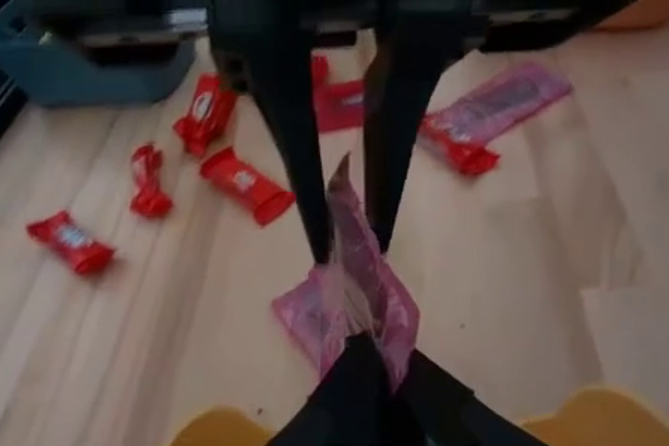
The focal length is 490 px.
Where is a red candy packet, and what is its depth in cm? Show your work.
Pixel: (202, 126)
Edge pixels: (190, 107), (225, 126)
Apparent span = √((225 − 190)² + (126 − 107)²) = 40 px
Real span ≈ 3.6 cm
Distance from the camera = focal length × real span / apparent span = 490 × 3.6 / 40 = 44.1 cm
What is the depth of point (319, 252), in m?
0.17
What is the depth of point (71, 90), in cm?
50.3
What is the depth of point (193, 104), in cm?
44.9
